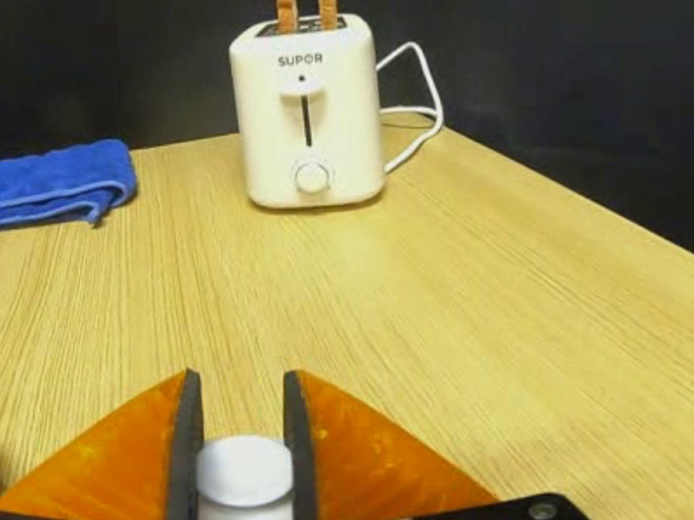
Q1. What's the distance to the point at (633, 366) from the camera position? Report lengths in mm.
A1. 284 mm.

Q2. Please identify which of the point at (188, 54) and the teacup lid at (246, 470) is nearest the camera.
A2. The teacup lid at (246, 470).

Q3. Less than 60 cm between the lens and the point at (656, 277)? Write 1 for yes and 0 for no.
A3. 1

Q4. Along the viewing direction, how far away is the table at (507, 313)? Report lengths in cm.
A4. 34.7 cm.

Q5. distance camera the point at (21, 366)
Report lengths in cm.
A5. 31.8 cm.

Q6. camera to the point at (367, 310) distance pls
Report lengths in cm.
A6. 37.0 cm.

